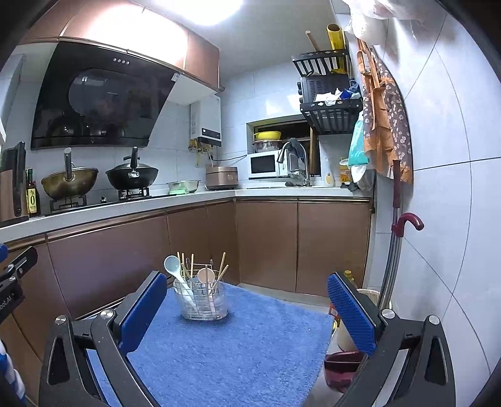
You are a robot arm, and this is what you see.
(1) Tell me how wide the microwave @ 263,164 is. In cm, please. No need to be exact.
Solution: My estimate is 25 centimeters.
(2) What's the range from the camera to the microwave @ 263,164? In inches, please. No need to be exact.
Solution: About 68 inches from the camera.
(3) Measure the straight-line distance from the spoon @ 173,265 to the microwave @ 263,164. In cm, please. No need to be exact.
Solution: Approximately 144 centimeters.
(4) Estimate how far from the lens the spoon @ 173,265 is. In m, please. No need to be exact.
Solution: Somewhere near 0.49 meters.
